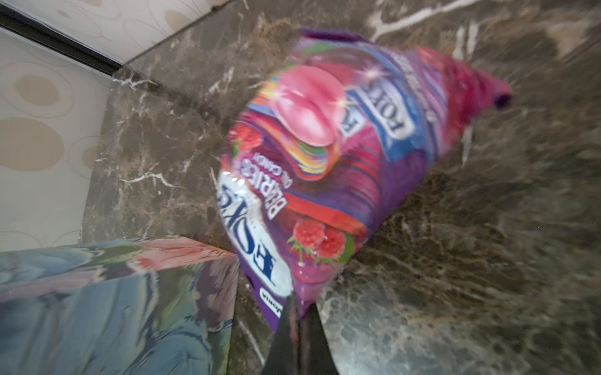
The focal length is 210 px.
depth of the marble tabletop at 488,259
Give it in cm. Close to 9.5 cm.
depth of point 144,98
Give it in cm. Close to 35.9 cm.
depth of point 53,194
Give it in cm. Close to 48.2 cm.
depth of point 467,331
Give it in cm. Close to 9.5 cm.
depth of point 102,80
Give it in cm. Close to 53.0 cm.
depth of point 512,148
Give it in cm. Close to 9.6 cm.
